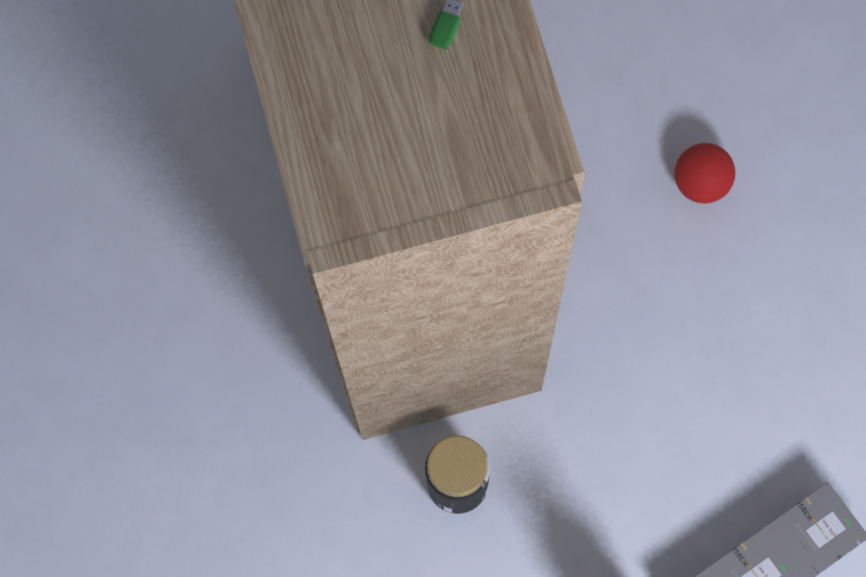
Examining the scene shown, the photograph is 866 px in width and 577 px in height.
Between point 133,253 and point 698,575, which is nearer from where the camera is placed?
point 698,575

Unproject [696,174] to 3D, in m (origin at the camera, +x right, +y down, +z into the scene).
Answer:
(0.285, -0.123, 1.903)

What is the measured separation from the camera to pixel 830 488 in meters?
1.804

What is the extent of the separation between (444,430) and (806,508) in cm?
38.8

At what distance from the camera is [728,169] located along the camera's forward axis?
75.11 inches

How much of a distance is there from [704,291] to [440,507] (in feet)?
1.233

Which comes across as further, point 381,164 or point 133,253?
point 133,253

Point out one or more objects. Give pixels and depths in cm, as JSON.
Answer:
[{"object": "ball", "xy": [704, 173], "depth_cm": 190.0}, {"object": "USB stick", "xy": [446, 24], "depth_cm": 129.8}]

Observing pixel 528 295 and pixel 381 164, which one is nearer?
pixel 381 164

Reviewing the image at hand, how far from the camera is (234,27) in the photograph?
2.024 meters

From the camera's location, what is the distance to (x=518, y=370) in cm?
177.3

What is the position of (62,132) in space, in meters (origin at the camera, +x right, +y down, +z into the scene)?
(-0.419, -0.177, 1.993)

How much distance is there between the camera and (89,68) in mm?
2013

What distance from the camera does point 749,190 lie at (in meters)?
1.962

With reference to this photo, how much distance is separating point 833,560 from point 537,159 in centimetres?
71.0

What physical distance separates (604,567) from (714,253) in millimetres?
368

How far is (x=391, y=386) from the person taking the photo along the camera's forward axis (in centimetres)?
167.9

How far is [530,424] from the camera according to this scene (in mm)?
1897
